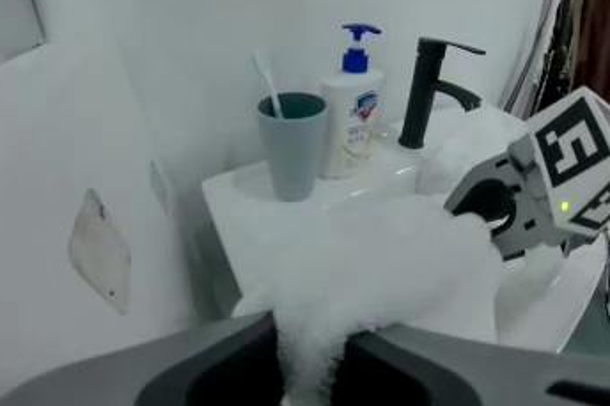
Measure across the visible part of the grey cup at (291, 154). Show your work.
Real span: about 13.1 cm
Edge pixels: (291, 93), (291, 199)
Span in the image = 199 - 93 = 106 px
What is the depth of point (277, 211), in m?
0.331
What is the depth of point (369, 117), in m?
0.331
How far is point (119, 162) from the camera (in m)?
0.196
